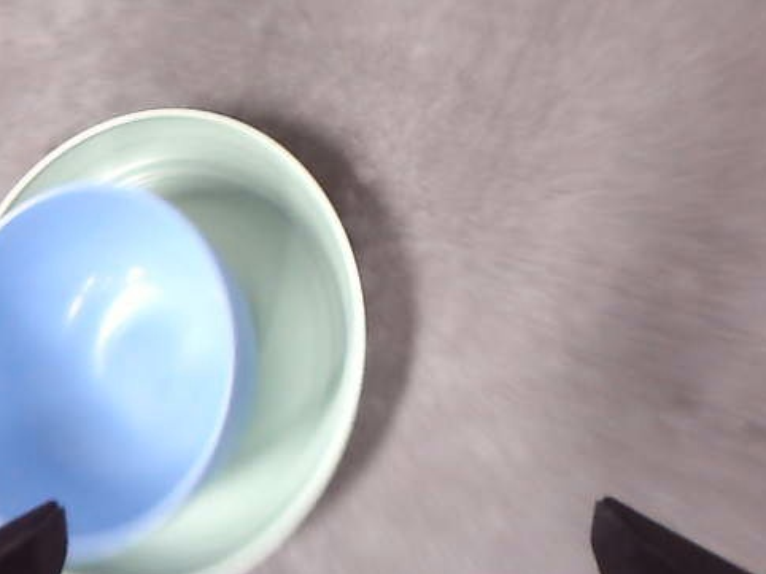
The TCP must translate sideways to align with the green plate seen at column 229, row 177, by 4.3 cm left.
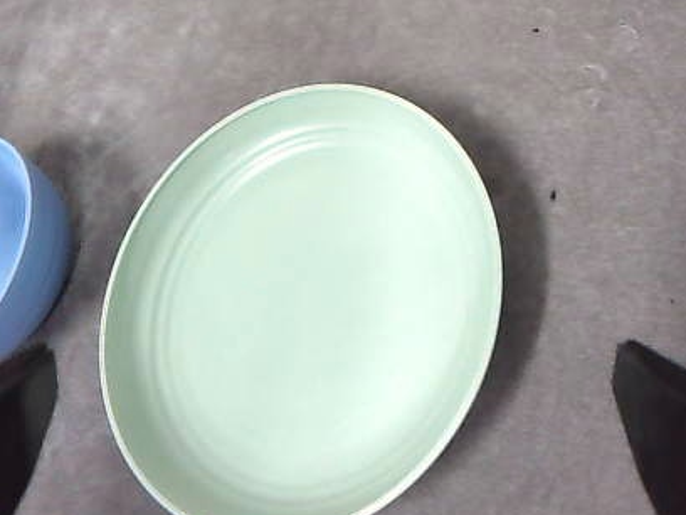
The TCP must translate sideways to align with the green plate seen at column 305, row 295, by 1.4 cm left.
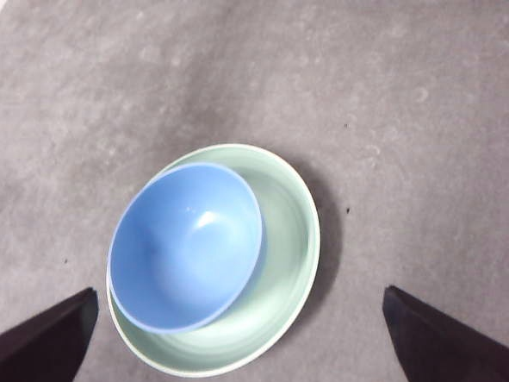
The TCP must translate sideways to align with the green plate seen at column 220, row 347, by 1.6 cm left.
